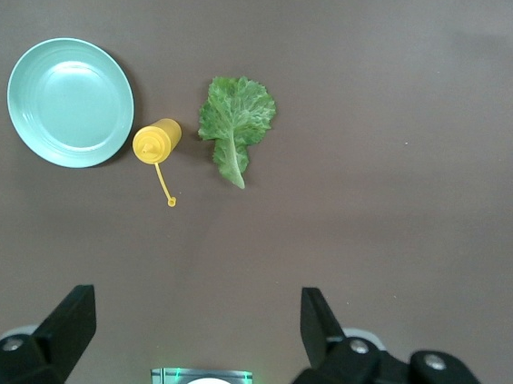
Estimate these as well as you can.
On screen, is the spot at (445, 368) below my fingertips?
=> Yes.
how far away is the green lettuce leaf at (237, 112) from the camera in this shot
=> It's about 21.6 inches away.
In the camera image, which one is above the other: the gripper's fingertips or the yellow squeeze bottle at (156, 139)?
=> In the camera image, the yellow squeeze bottle at (156, 139) is above the gripper's fingertips.
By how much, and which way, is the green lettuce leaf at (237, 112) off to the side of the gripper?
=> Looks like 1.3 inches right.
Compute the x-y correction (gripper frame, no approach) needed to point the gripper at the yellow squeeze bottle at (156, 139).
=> To line the gripper up with the yellow squeeze bottle at (156, 139) in its own frame, it should move 2.7 inches left and 2.5 inches up.
